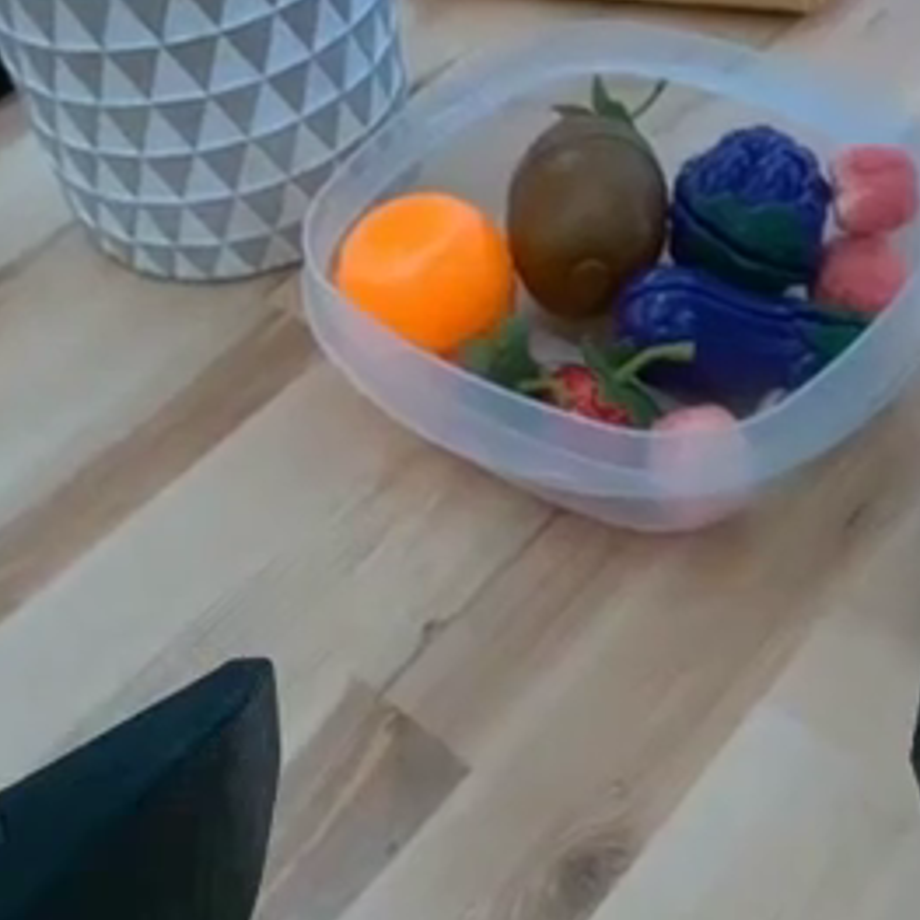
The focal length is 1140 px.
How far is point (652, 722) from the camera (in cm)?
28.0
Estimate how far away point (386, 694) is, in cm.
29.1
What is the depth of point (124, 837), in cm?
7.3
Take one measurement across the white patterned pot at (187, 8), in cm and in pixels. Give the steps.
Physical span ~ 12.4 cm
Edges: (12, 76), (404, 68)
Span in the image = sqrt((404 - 12)**2 + (76 - 68)**2) = 392 px
